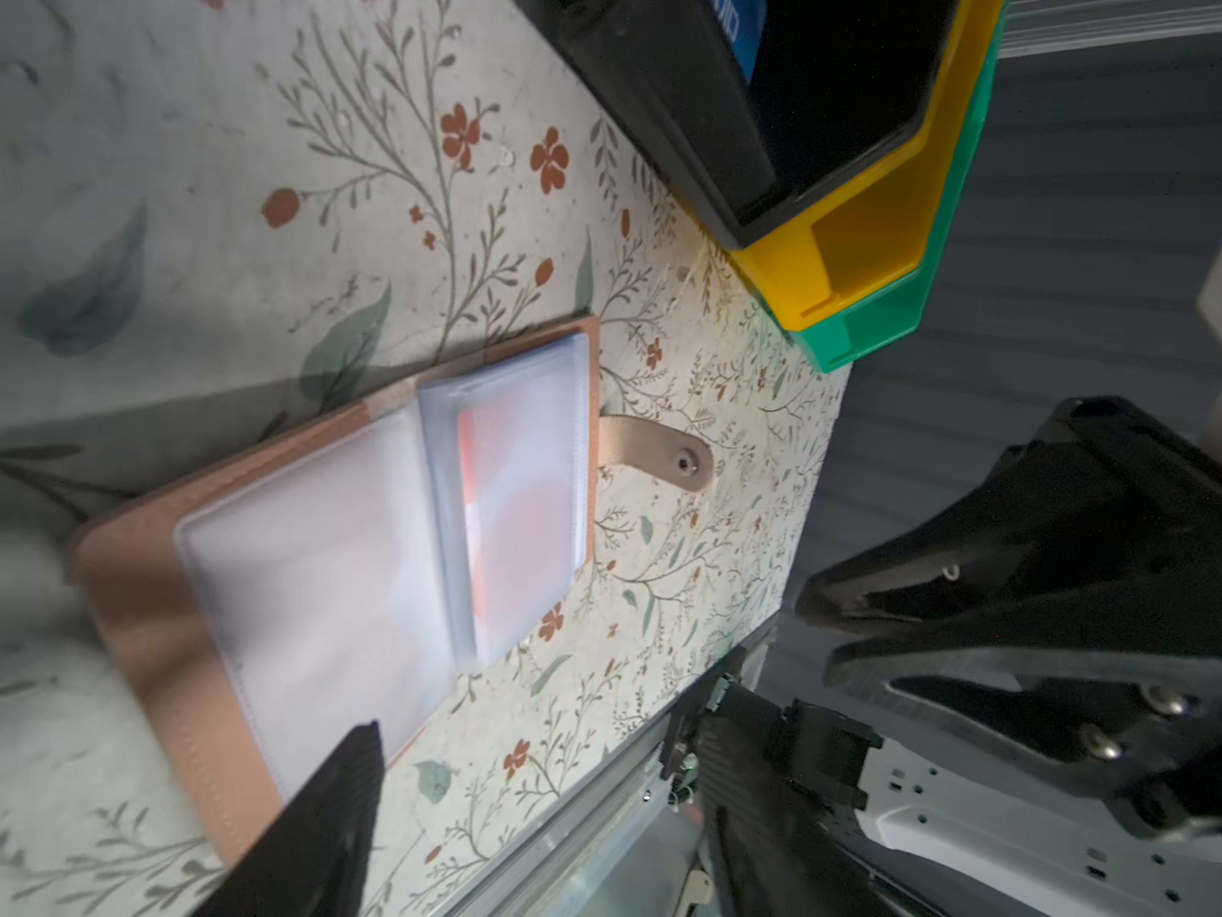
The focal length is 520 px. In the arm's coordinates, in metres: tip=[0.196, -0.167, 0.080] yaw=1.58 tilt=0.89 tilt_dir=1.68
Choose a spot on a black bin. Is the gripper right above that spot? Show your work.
Black bin: at (669, 118)
Where the gripper would land: (352, 621)
Offset right in the image ≈ 0.093 m
Offset up in the image ≈ 0.109 m
Image right, in the arm's axes = (cos(yaw), sin(yaw)) = (cos(1.58), sin(1.58)) = (-0.009, 1.000)
Image up, in the arm's axes = (-sin(yaw), cos(yaw)) = (-1.000, -0.009)
Move = offset right · image right + offset up · image up = 0.093 · (-0.009, 1.000) + 0.109 · (-1.000, -0.009) = (-0.110, 0.092) m
Target = tip + move = (0.196, -0.167) + (-0.110, 0.092) = (0.086, -0.075) m
Distance to move = √((-0.110)² + 0.092²) = 0.143 m
Lined up (within 0.02 m)? 0.143 ≥ 0.02, so no
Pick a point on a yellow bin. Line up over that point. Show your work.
Yellow bin: at (858, 246)
Where the gripper would land: (352, 621)
Offset right in the image ≈ 0.288 m
Offset up in the image ≈ 0.077 m
Image right, in the arm's axes = (cos(yaw), sin(yaw)) = (cos(1.58), sin(1.58)) = (-0.009, 1.000)
Image up, in the arm's axes = (-sin(yaw), cos(yaw)) = (-1.000, -0.009)
Move = offset right · image right + offset up · image up = 0.288 · (-0.009, 1.000) + 0.077 · (-1.000, -0.009) = (-0.080, 0.287) m
Target = tip + move = (0.196, -0.167) + (-0.080, 0.287) = (0.116, 0.120) m
Distance to move = √((-0.080)² + 0.287²) = 0.298 m
Lined up already (within 0.02 m)? 0.298 ≥ 0.02, so no
